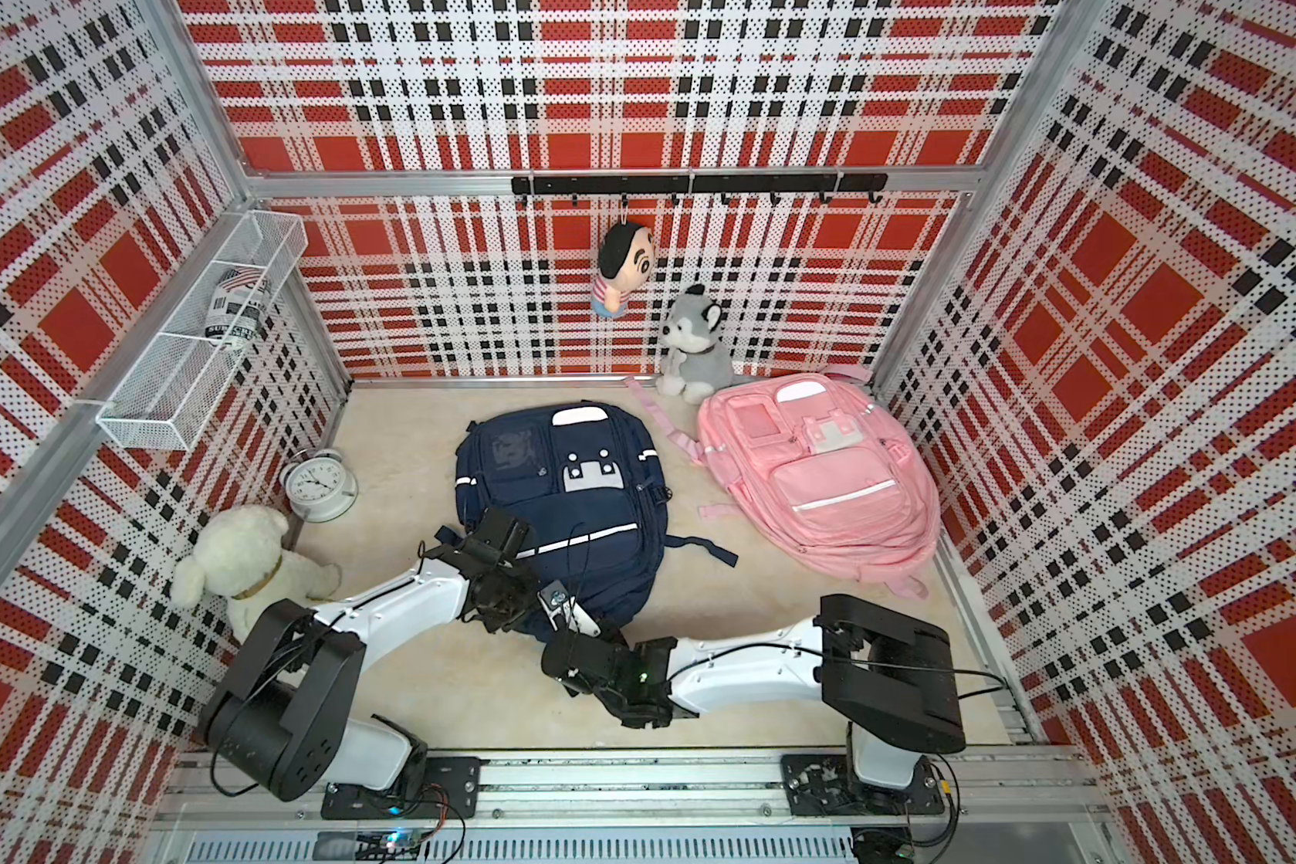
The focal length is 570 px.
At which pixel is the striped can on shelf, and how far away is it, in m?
(238, 304), 0.761 m
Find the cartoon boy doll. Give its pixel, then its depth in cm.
(626, 249), 91.8 cm
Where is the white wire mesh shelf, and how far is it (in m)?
(166, 401), 0.696 m
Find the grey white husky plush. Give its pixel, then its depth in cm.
(695, 360), 112.8 cm
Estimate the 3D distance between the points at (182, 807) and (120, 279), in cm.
67.7
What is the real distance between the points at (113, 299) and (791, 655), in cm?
85.0
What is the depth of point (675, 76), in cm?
81.4
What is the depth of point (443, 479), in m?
1.070
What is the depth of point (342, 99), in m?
0.832
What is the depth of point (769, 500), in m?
0.985
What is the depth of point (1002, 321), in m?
0.912
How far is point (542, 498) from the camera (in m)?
0.990
